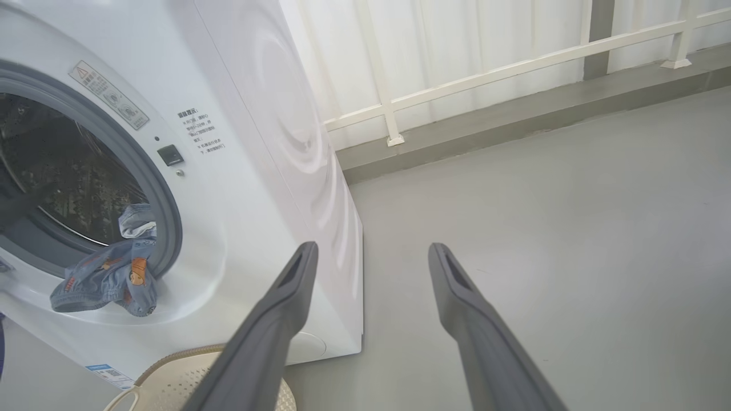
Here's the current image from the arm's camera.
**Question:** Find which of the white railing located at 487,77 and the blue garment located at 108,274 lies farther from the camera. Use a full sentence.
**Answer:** For the white railing located at 487,77 versus the blue garment located at 108,274, the deeper object is the white railing.

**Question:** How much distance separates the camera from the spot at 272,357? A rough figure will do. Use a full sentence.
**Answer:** Relative to the camera, the spot at 272,357 sits at a depth of 7 centimeters.

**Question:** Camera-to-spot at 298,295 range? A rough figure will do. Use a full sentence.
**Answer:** The distance between the lens and the spot at 298,295 is 8 centimeters.

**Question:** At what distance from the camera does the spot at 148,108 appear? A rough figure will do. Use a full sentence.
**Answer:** Seen from the camera, the spot at 148,108 lies at a depth of 30 centimeters.

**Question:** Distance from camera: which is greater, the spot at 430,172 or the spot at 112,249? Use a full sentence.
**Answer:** Between the spot at 430,172 and the spot at 112,249, the more distant from the lens is the spot at 430,172.

